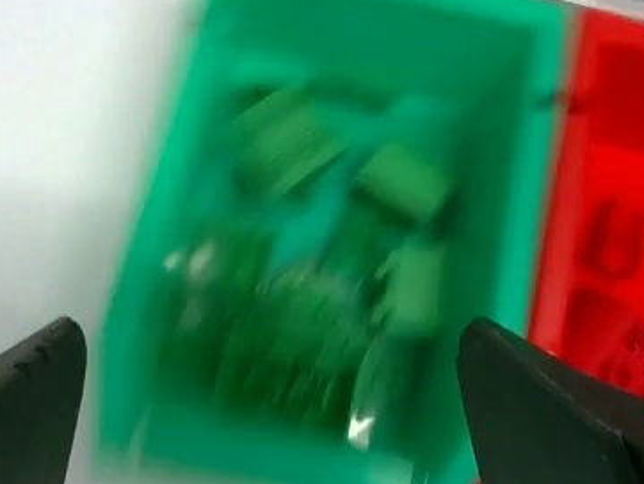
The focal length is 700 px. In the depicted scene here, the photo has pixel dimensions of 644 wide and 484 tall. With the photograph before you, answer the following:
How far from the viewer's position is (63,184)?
0.283 metres

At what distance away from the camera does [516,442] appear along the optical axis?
117mm

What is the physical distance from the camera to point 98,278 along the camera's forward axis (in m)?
0.278

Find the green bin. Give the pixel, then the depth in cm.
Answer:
[162, 278], 22.3 cm

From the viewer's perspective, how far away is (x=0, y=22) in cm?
29.1

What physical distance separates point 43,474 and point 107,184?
0.182m

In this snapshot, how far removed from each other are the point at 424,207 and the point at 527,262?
6.5 centimetres

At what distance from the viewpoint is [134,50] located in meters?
0.298

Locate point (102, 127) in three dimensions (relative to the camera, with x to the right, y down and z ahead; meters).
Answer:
(-0.092, -0.048, 0.290)

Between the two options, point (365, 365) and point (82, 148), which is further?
point (82, 148)

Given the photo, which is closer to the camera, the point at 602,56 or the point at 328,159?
the point at 602,56

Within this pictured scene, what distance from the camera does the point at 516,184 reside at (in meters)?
0.231

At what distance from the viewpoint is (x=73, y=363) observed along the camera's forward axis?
13.8 cm

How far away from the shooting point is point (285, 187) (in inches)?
10.62

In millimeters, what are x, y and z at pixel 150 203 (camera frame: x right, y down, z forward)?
(-54, -12, 217)

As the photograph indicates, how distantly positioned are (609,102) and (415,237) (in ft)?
0.294

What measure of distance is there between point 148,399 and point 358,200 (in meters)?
0.116
